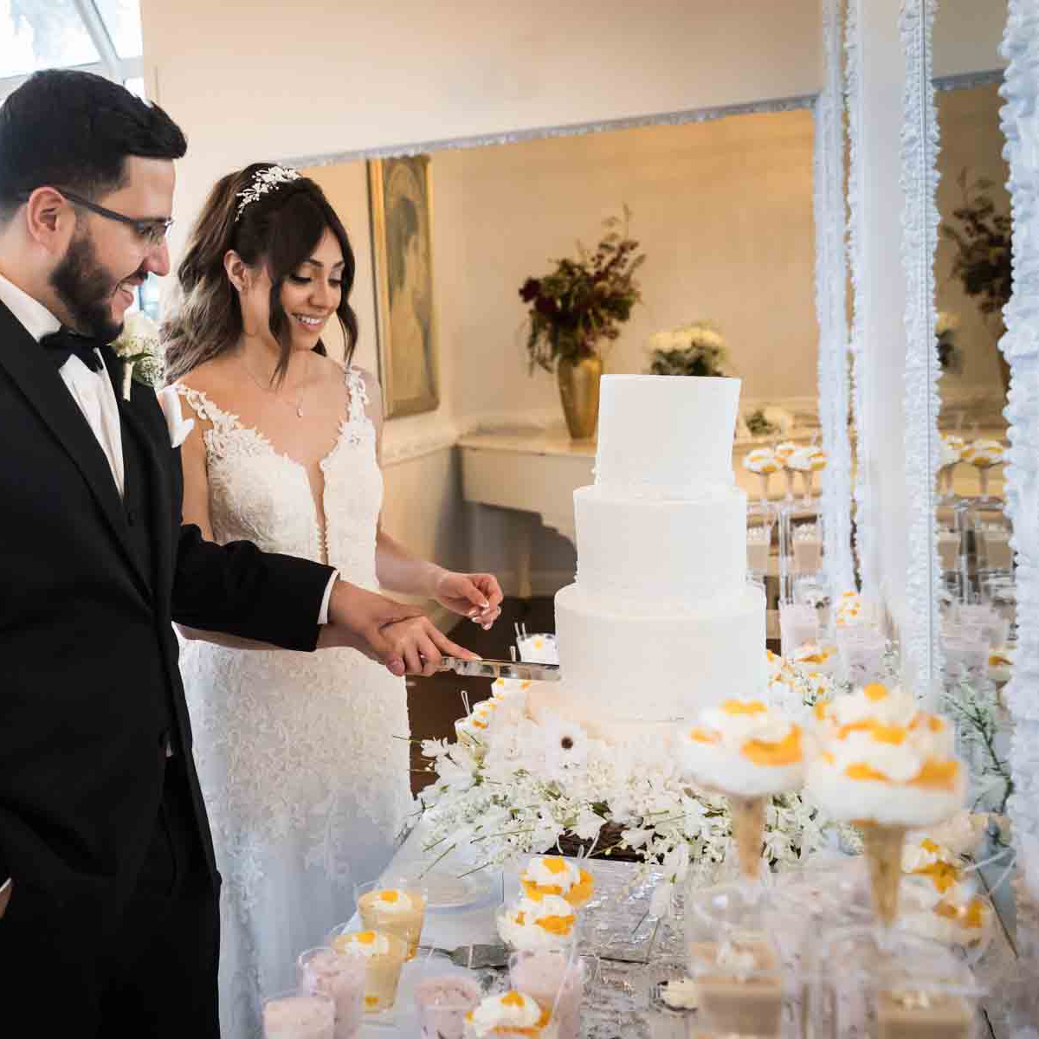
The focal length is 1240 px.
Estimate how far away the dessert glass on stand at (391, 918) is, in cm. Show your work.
Edge pixels: (407, 888), (407, 957)
Real span ≈ 9.4 cm
Apparent span = 957 - 888 = 69 px
Distance = focal length · real span / apparent span = 1240 · 9.4 / 69 = 168.9 cm
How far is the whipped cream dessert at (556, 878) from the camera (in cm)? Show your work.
Edge pixels: (520, 873), (593, 887)
Real span ≈ 9.9 cm
Apparent span = √((593 - 520)² + (887 - 873)²) = 74 px
Distance = focal length · real span / apparent span = 1240 · 9.9 / 74 = 165.9 cm
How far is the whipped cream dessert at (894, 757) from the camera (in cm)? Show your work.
Edge pixels: (805, 774), (964, 774)
Real span ≈ 12.6 cm
Apparent span = 964 - 805 = 159 px
Distance = focal length · real span / apparent span = 1240 · 12.6 / 159 = 98.3 cm
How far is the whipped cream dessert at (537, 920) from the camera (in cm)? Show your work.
Edge pixels: (497, 924), (577, 924)
Real span ≈ 9.6 cm
Apparent span = 577 - 497 = 80 px
Distance = focal length · real span / apparent span = 1240 · 9.6 / 80 = 148.8 cm
